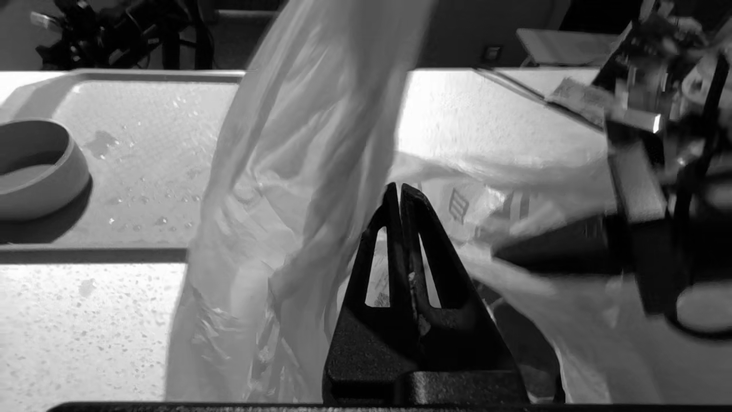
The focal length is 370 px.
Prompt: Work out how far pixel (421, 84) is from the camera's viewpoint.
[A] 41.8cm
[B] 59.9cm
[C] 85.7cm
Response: B

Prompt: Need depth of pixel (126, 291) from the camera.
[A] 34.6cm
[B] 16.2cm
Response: A

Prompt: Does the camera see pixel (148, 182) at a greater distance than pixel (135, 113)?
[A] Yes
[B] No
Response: B

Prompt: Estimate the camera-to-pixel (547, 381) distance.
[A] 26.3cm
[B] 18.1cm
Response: A

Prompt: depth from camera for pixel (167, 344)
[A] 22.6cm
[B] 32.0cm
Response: B

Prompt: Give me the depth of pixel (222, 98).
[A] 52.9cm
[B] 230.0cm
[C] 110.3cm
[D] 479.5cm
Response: A

